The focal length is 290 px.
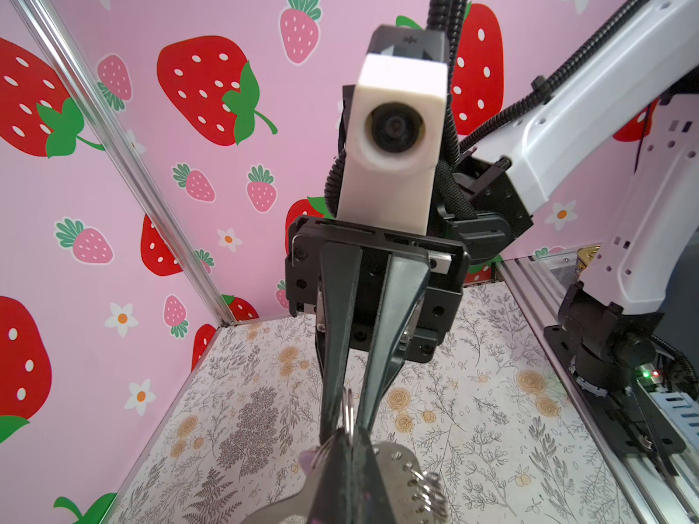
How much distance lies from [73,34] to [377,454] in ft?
2.621

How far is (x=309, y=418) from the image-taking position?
0.493m

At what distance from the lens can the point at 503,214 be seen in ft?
0.812

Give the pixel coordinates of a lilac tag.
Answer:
(306, 460)

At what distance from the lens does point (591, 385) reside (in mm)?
391

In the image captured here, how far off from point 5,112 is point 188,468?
599 mm

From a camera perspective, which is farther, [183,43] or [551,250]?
[551,250]

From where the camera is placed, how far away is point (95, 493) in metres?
0.468

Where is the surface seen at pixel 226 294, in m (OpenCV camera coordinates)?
(-0.340, 0.088, 0.813)

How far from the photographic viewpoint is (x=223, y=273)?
775 mm

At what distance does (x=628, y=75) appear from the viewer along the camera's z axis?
8.69 inches

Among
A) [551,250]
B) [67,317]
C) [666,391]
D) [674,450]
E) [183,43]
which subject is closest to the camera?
[674,450]

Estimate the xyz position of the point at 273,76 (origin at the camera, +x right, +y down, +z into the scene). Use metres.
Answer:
(-0.135, -0.307, 0.538)

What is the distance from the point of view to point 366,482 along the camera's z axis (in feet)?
0.222

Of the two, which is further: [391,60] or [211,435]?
[211,435]

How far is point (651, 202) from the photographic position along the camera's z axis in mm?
284

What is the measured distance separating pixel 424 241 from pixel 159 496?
1.884ft

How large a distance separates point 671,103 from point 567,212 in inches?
15.79
